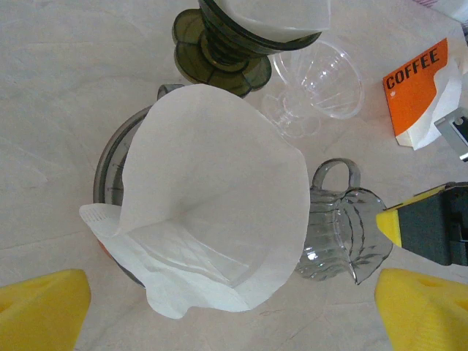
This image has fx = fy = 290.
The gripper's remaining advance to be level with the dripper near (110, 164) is 5.1 cm.
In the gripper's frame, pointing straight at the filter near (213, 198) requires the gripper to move down.
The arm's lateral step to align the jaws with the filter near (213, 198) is 1.2 cm left.
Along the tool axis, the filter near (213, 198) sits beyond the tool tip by 9.9 cm.
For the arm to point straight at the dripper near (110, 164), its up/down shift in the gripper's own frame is 2.0 cm up.
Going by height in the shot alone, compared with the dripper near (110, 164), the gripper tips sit lower.
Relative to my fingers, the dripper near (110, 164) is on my left.
